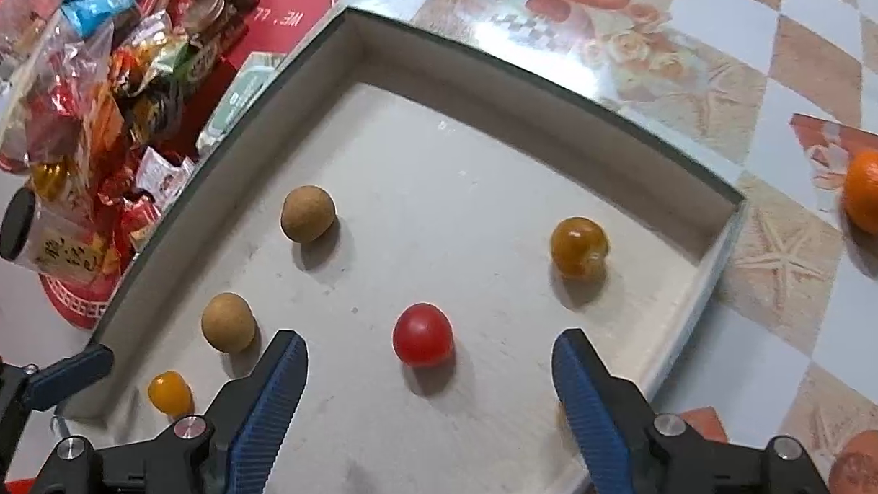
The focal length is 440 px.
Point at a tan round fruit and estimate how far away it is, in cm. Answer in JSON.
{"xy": [308, 209], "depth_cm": 18.5}
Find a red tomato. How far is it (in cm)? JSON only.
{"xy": [421, 339], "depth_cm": 15.5}
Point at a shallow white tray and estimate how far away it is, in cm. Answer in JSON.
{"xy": [409, 489], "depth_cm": 15.3}
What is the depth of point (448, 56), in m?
0.196
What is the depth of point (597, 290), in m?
0.165
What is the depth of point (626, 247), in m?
0.168
